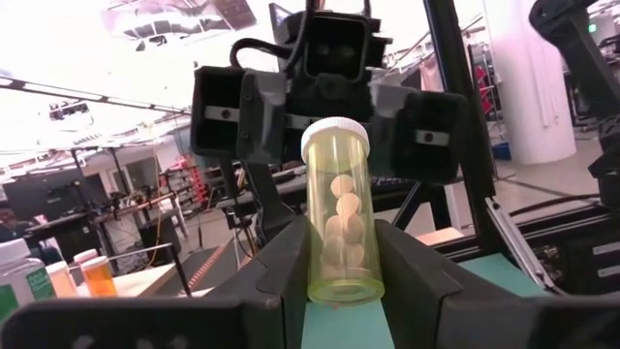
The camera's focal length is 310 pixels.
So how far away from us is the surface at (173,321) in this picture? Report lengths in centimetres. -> approximately 3.6 centimetres
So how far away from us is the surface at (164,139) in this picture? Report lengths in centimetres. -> approximately 464.2 centimetres
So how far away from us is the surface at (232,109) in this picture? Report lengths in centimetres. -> approximately 21.1 centimetres
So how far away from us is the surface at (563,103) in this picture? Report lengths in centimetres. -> approximately 350.9 centimetres
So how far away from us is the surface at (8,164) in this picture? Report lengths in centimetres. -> approximately 370.3 centimetres
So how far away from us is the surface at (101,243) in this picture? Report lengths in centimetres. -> approximately 367.4 centimetres
